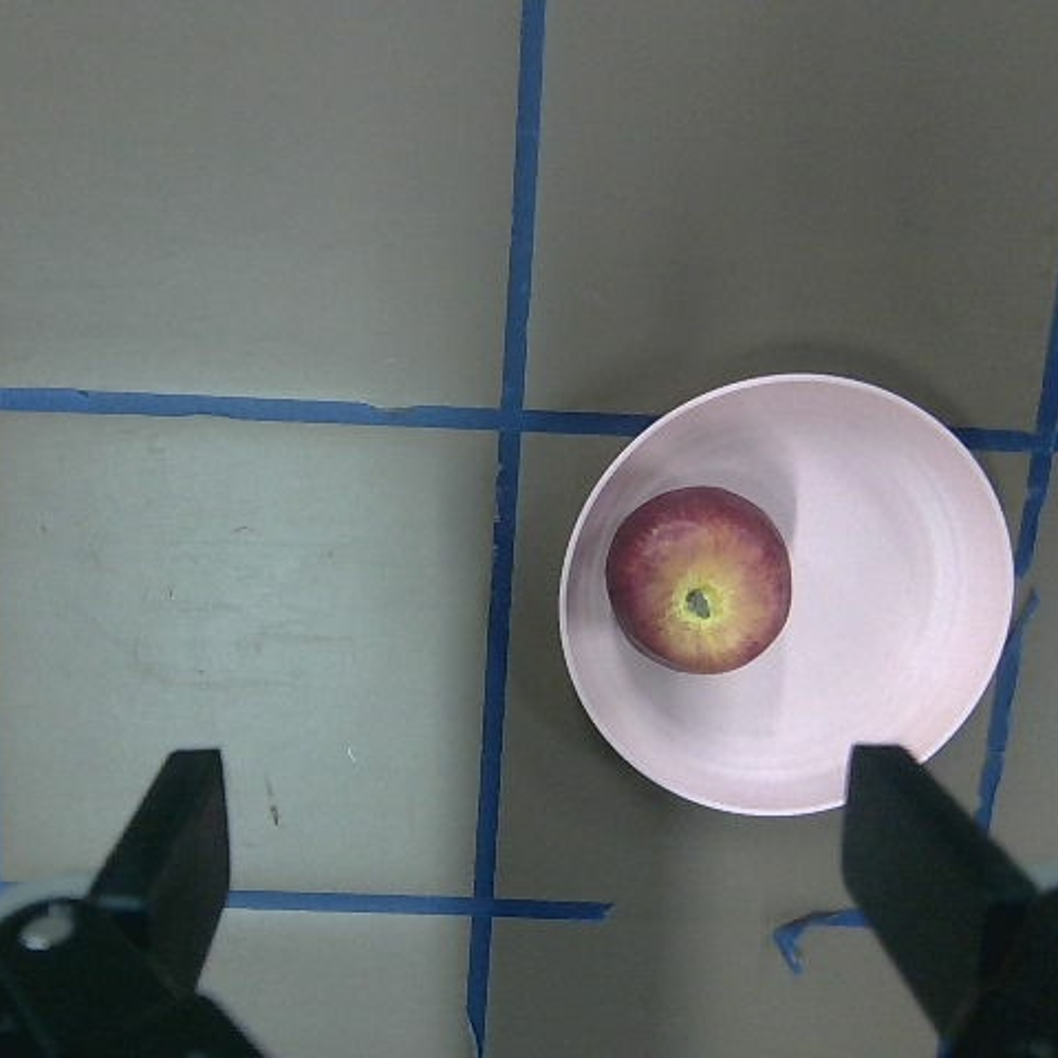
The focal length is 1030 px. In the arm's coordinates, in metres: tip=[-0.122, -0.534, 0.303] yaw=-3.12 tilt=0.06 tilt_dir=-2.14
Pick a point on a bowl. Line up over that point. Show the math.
Bowl: pixel (884, 508)
Spot straight below the gripper: (479, 502)
Gap right in the image ≈ 0.180 m
Gap up in the image ≈ -0.005 m
Image right, in the arm's axes = (cos(yaw), sin(yaw)) = (cos(-3.12), sin(-3.12)) = (-1.000, -0.022)
Image up, in the arm's axes = (-sin(yaw), cos(yaw)) = (0.022, -1.000)
Move = gap right × image right + gap up × image up = 0.180 × (-1.000, -0.022) + (-0.005) × (0.022, -1.000) = (-0.180, 0.001) m
New position = tip + move = (-0.122, -0.534) + (-0.180, 0.001) = (-0.302, -0.533) m
Length of the move = √((-0.180)² + 0.001²) = 0.180 m
Lined up before the move (within 0.02 m)? 0.180 ≥ 0.02, so no
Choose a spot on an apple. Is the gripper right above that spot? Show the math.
Apple: pixel (697, 560)
Spot straight below the gripper: (479, 502)
Gap right in the image ≈ 0.082 m
Gap up in the image ≈ -0.015 m
Image right, in the arm's axes = (cos(yaw), sin(yaw)) = (cos(-3.12), sin(-3.12)) = (-1.000, -0.022)
Image up, in the arm's axes = (-sin(yaw), cos(yaw)) = (0.022, -1.000)
Move = gap right × image right + gap up × image up = 0.082 × (-1.000, -0.022) + (-0.015) × (0.022, -1.000) = (-0.082, 0.013) m
New position = tip + move = (-0.122, -0.534) + (-0.082, 0.013) = (-0.204, -0.521) m
Length of the move = √((-0.082)² + 0.013²) = 0.083 m
Lined up (within 0.02 m)? 0.083 ≥ 0.02, so no
